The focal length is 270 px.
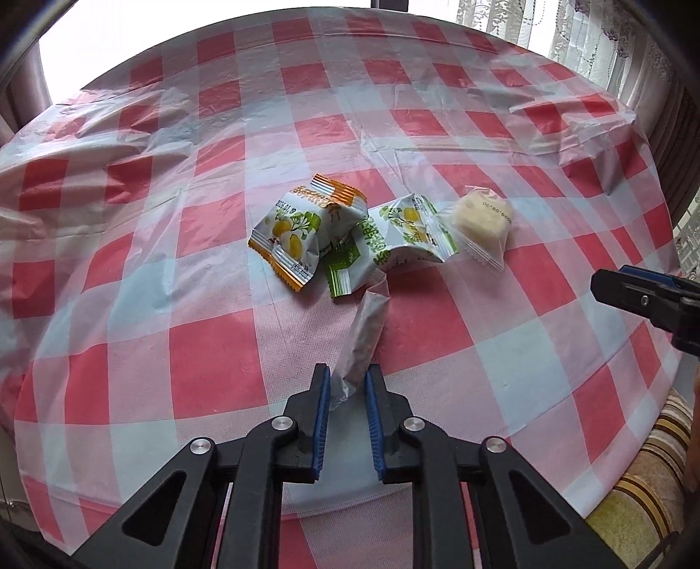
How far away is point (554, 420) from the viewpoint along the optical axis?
4.37 inches

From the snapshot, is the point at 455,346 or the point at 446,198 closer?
the point at 455,346

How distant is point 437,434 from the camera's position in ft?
0.236

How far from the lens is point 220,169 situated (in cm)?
21.5

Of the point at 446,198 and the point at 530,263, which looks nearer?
the point at 530,263

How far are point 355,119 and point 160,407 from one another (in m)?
0.313

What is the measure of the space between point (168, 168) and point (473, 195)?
0.297 m

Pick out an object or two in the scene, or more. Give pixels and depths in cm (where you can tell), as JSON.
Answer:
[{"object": "green-trimmed fruit packet", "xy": [394, 241], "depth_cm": 13.9}, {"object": "orange-trimmed fruit packet", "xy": [306, 230], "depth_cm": 13.9}, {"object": "red-and-white checked plastic cloth", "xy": [210, 350], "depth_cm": 13.3}, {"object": "clear wrapper", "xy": [365, 337]}]

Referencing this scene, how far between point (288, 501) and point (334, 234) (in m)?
0.140

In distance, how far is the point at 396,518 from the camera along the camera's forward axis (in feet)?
0.309

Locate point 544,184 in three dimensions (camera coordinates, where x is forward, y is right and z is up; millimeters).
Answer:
(222, 226, 134)

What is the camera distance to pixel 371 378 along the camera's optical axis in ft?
0.360

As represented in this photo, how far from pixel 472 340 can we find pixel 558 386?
6.9cm

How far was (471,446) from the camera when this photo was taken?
2.72 inches

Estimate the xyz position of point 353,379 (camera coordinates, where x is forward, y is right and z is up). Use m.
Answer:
(0.116, 0.004, -0.034)

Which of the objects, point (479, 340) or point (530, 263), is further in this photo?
point (530, 263)

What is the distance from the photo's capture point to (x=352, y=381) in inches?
4.58

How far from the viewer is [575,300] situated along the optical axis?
0.150m
